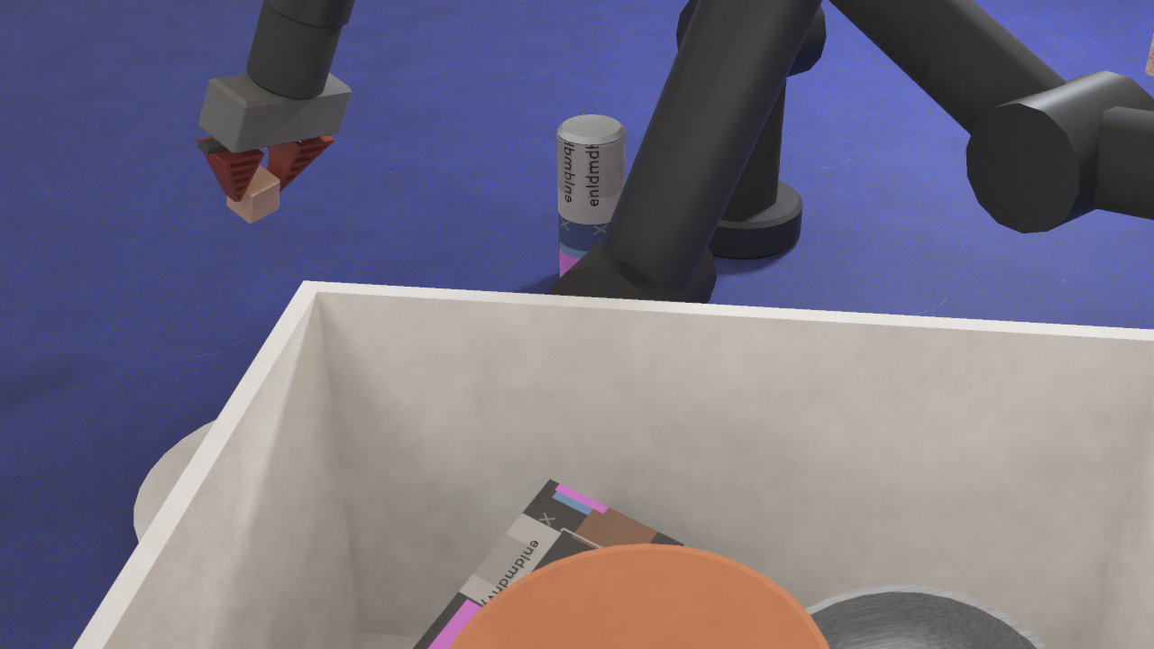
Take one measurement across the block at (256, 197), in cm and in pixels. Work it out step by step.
Physical size ~ 4.0 cm
Opposite edges: (239, 215), (277, 178)
Size in the image = sqrt((277 - 239)**2 + (215 - 178)**2) = 53 px
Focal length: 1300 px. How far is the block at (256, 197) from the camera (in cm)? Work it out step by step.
Distance from the camera = focal length * physical size / size in the image = 1300 * 4.0 / 53 = 98.1 cm
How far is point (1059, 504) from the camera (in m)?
0.62
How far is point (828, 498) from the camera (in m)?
0.63
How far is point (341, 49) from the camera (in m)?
1.55
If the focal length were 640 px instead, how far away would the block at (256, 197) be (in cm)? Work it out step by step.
Distance from the camera = focal length * physical size / size in the image = 640 * 4.0 / 53 = 48.3 cm
